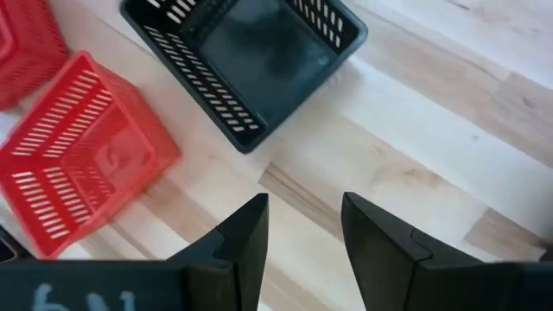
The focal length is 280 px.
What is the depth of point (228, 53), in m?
0.249
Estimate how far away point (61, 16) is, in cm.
29.7
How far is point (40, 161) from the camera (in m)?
0.282
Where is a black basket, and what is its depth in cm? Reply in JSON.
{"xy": [251, 52], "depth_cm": 24.4}
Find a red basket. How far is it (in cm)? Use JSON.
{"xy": [89, 147], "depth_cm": 29.3}
